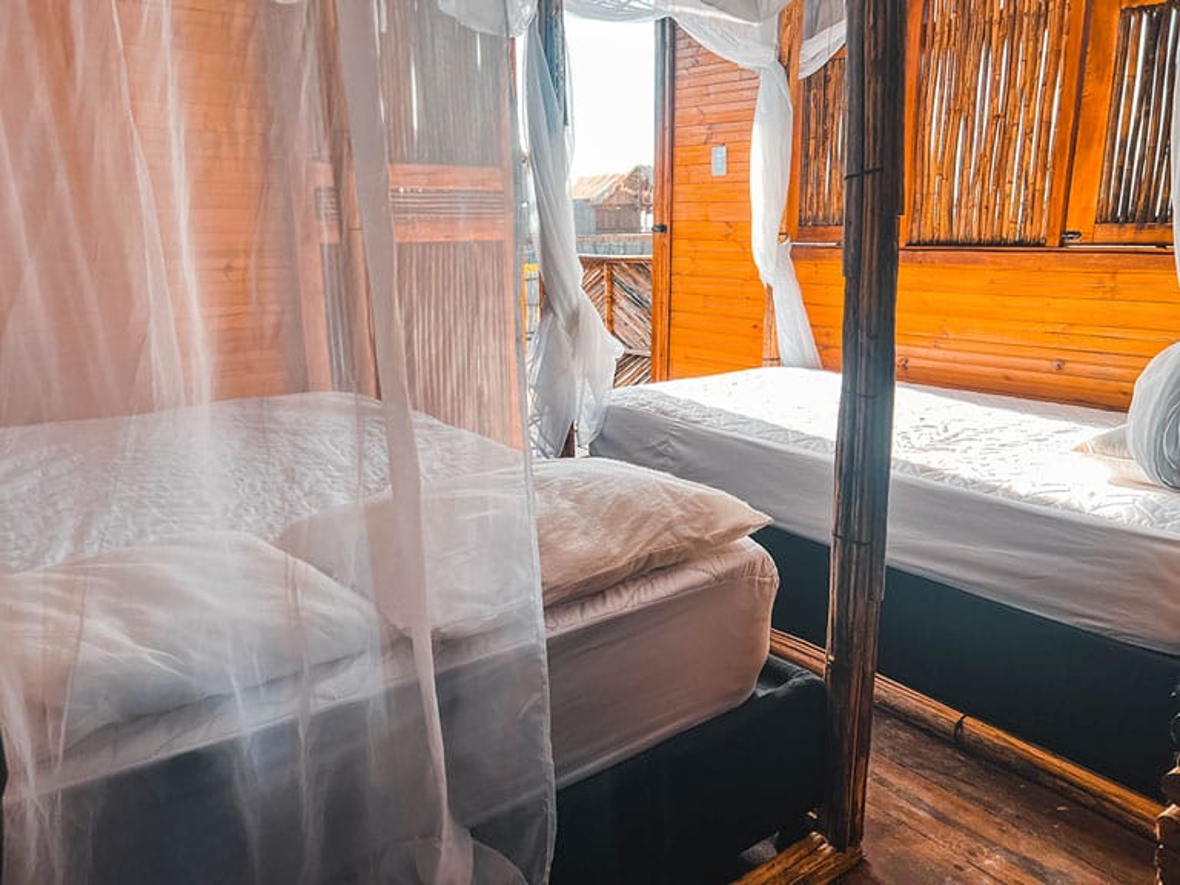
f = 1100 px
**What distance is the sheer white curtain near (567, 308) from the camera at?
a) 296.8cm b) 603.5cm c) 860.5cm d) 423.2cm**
a

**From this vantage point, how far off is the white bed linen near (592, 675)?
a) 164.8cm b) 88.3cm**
a

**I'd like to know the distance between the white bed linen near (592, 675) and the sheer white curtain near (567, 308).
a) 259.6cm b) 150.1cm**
b

